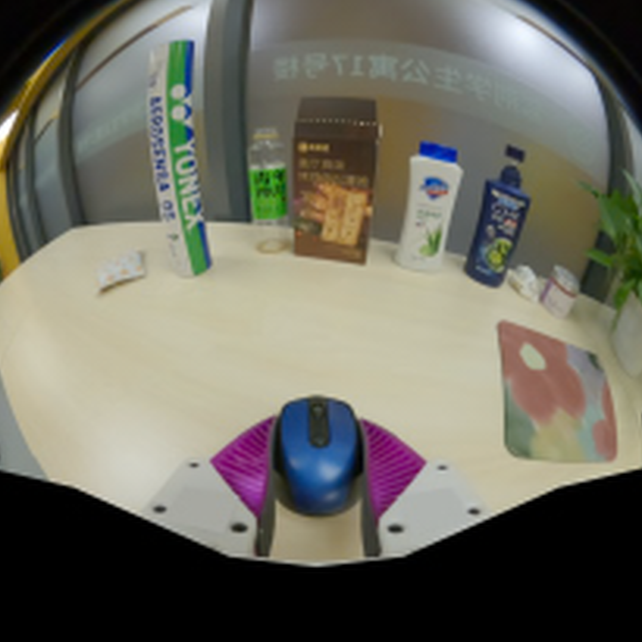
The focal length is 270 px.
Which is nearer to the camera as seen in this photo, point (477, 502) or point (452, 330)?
point (477, 502)

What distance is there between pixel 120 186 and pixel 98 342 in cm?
77.2

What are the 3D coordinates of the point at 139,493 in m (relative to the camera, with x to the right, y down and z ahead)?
(-0.152, 0.146, 0.154)

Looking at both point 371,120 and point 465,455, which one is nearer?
point 465,455

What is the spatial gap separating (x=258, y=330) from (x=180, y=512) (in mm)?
252

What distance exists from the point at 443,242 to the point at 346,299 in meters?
0.181

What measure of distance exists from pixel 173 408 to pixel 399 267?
1.221 feet

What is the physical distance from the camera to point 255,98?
0.445 meters

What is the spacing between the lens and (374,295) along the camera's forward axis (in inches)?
14.27

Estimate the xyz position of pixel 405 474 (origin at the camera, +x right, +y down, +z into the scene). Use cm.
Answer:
(3.5, 6.4, 9.7)

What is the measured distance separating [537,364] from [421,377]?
0.176 m

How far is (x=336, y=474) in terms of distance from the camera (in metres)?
0.121

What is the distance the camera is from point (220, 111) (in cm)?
41.0

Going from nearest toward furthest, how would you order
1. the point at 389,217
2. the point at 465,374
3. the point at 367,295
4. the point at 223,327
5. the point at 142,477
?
1. the point at 142,477
2. the point at 465,374
3. the point at 223,327
4. the point at 367,295
5. the point at 389,217

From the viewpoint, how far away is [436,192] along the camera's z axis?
0.327 m

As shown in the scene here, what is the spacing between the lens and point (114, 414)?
207 mm

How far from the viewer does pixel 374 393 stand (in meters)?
0.248

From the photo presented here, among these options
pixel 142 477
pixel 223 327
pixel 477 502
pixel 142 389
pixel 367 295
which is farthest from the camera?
pixel 367 295

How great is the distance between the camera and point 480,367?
0.268 metres

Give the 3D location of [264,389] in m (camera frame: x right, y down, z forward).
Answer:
(-0.053, 0.065, 0.248)

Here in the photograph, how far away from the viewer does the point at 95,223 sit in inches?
32.55

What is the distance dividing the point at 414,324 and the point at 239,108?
0.580m

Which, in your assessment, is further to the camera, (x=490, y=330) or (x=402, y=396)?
(x=490, y=330)
